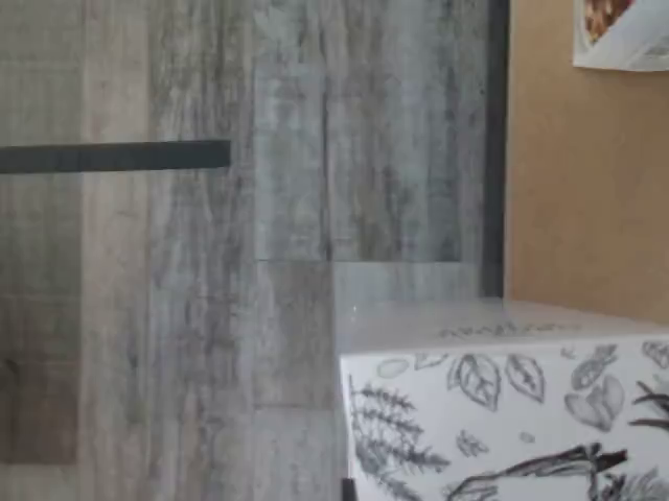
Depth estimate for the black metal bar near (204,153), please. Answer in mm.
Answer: About 420 mm
